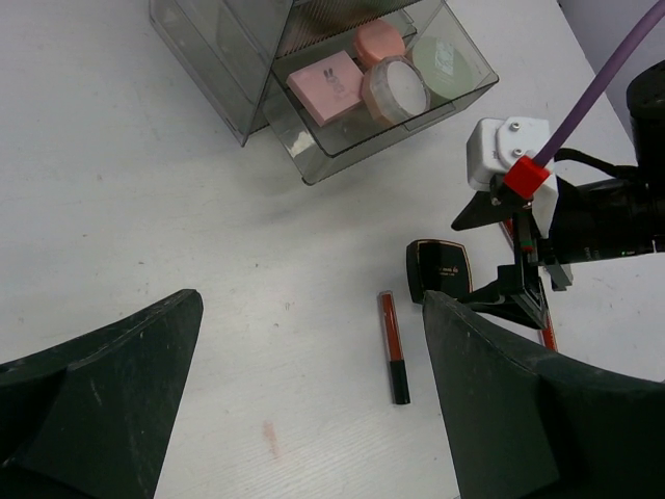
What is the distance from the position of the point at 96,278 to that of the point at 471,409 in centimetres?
30.3

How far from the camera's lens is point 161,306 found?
0.123 meters

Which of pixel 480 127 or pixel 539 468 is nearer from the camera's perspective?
pixel 539 468

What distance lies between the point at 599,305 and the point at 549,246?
0.303 metres

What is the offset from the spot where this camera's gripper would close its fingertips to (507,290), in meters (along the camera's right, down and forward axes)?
(0.129, 0.008, 0.125)

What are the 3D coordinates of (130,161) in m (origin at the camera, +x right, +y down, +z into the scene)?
(-0.170, -0.080, 0.354)

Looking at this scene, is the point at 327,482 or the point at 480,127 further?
the point at 327,482

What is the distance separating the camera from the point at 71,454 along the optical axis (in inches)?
3.01

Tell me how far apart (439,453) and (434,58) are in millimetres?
384

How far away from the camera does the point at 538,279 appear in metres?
0.301

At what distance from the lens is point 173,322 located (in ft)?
0.411

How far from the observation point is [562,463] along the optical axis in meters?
0.064

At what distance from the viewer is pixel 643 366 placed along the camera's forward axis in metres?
0.501

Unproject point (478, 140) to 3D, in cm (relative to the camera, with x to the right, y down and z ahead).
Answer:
(9.6, -7.1, 25.5)

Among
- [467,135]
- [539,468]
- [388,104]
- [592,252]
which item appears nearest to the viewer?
[539,468]

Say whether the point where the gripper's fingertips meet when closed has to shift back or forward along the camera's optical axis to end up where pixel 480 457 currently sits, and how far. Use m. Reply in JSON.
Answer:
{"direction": "back", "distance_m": 0.054}

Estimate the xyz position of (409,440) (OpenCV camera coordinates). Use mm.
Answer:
(76, 167, 364)

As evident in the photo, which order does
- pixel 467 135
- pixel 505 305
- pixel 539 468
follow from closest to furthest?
pixel 539 468, pixel 505 305, pixel 467 135

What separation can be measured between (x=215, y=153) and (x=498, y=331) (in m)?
0.340

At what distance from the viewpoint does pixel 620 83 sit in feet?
2.333

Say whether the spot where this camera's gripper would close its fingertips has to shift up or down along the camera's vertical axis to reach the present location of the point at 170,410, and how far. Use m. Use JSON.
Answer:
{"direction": "down", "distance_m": 0.031}

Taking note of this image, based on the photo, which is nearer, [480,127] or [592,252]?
[480,127]

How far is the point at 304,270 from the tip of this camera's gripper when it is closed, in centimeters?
23.1

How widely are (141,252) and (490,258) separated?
367 millimetres

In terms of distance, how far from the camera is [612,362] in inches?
19.09

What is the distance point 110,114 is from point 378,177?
0.879 feet

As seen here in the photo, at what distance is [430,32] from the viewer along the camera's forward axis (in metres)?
0.445
